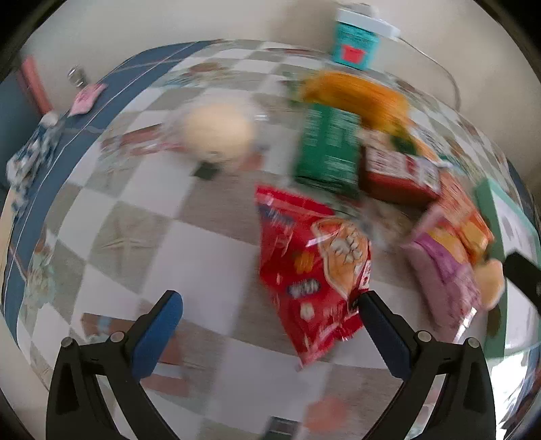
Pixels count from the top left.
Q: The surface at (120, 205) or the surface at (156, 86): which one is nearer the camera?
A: surface at (120, 205)
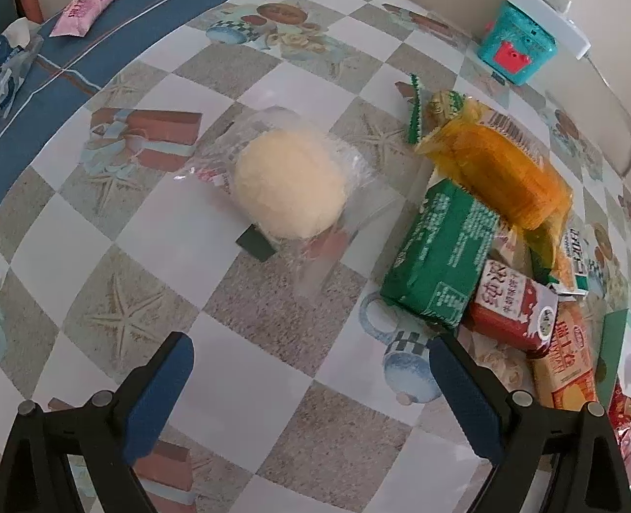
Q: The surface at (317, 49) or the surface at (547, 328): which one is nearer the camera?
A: surface at (547, 328)
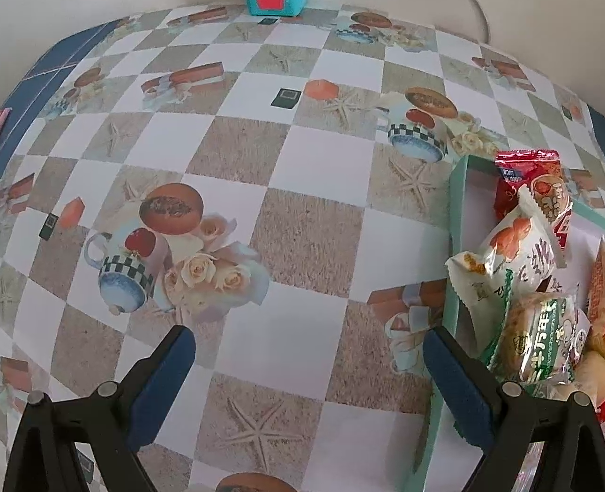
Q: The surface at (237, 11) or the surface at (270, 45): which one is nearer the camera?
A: surface at (270, 45)
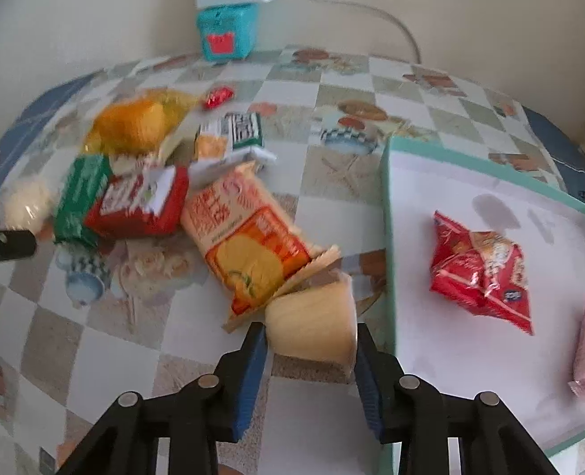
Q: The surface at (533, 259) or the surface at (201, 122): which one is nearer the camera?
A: surface at (533, 259)
